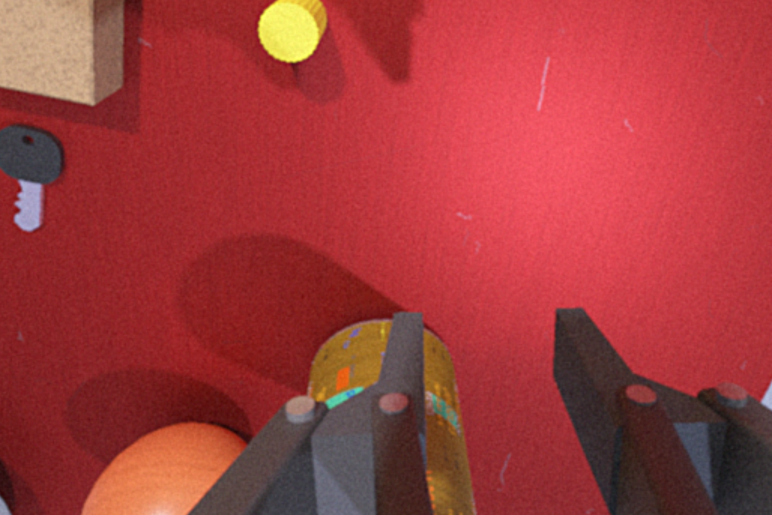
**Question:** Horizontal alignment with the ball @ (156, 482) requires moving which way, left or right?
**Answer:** left

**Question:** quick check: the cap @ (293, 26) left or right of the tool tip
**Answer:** left

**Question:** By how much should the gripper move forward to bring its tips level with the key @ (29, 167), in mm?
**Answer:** approx. 83 millimetres

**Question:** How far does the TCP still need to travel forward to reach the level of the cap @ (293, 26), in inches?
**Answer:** approx. 2.1 inches

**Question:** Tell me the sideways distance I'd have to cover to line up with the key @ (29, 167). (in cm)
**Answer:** 15.7 centimetres left

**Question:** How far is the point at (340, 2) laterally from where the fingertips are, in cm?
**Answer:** 4.2 centimetres left

